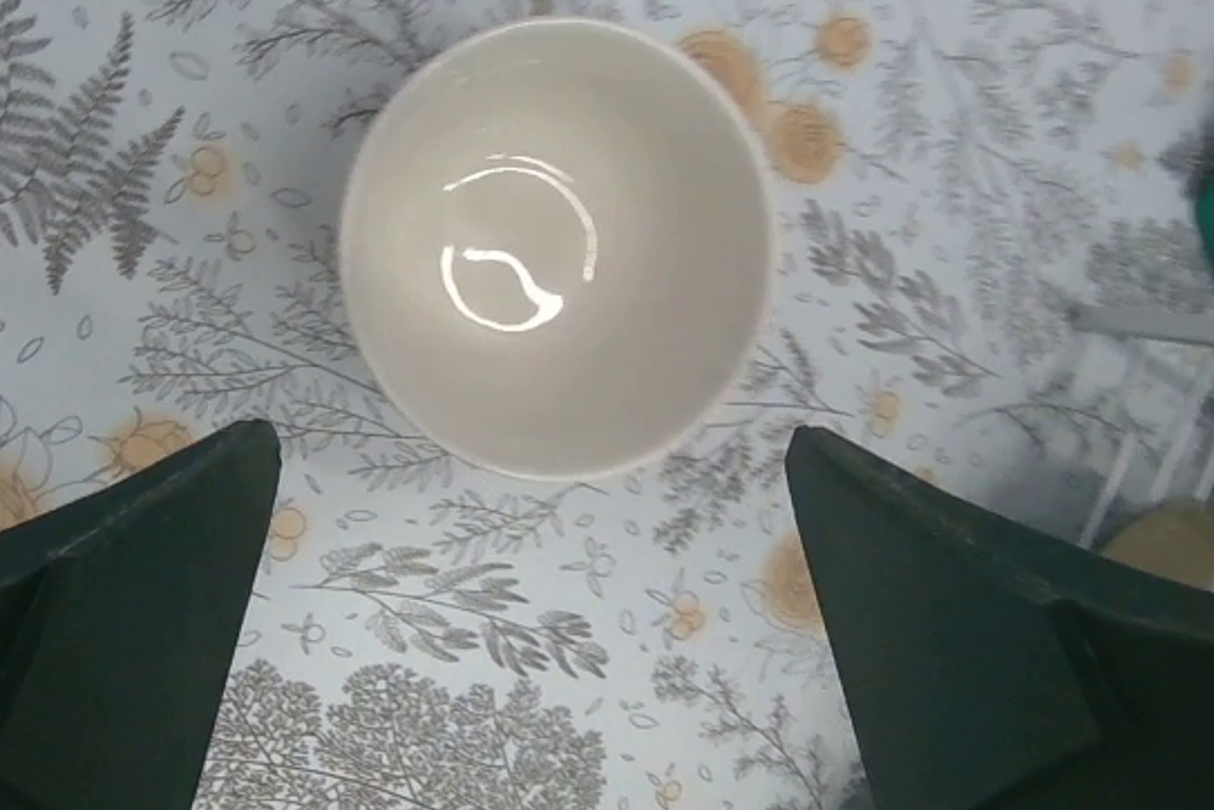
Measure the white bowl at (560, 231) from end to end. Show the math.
Physical size ≈ 11.4 cm
Opposite edges: (557, 19), (557, 477)
Size in the image = 477 − 19 = 458 px
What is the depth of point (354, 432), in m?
0.27
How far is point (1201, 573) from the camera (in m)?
0.28
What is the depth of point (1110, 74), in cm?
34.9
